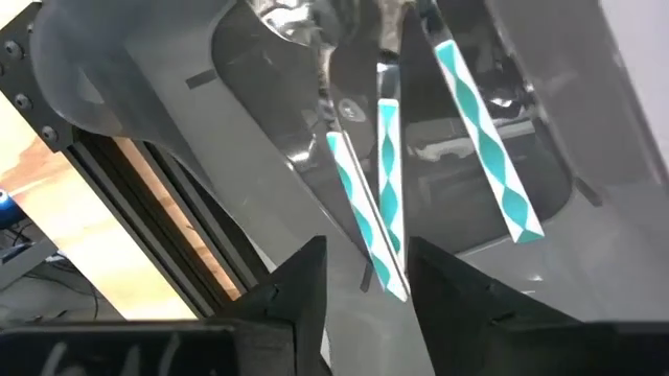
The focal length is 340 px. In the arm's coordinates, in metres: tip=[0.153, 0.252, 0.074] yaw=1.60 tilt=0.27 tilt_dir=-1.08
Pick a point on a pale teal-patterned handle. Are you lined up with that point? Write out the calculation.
Pale teal-patterned handle: at (391, 118)
Going straight down, the gripper lands at: (393, 160)
Error right in the picture ≈ 0.002 m
Error up in the picture ≈ 0.037 m
Picture right, in the arm's axes = (cos(yaw), sin(yaw)) = (cos(1.60), sin(1.60)) = (-0.029, 1.000)
Picture up, in the arm's axes = (-sin(yaw), cos(yaw)) = (-1.000, -0.029)
Move = error right × picture right + error up × picture up = 0.002 × (-0.029, 1.000) + 0.037 × (-1.000, -0.029) = (-0.037, 0.001) m
Target = tip + move = (0.153, 0.252) + (-0.037, 0.001) = (0.116, 0.253) m
Length of the move = √((-0.037)² + 0.001²) = 0.037 m
Lined up (within 0.02 m)? 0.037 ≥ 0.02, so no
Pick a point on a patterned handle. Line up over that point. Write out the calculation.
Patterned handle: at (521, 219)
Going straight down, the gripper lands at: (393, 160)
Error right in the picture ≈ 0.063 m
Error up in the picture ≈ -0.017 m
Picture right, in the arm's axes = (cos(yaw), sin(yaw)) = (cos(1.60), sin(1.60)) = (-0.029, 1.000)
Picture up, in the arm's axes = (-sin(yaw), cos(yaw)) = (-1.000, -0.029)
Move = error right × picture right + error up × picture up = 0.063 × (-0.029, 1.000) + (-0.017) × (-1.000, -0.029) = (0.015, 0.063) m
Target = tip + move = (0.153, 0.252) + (0.015, 0.063) = (0.168, 0.315) m
Length of the move = √(0.015² + 0.063²) = 0.065 m
Lined up to begin with (within 0.02 m)? 0.065 ≥ 0.02, so no
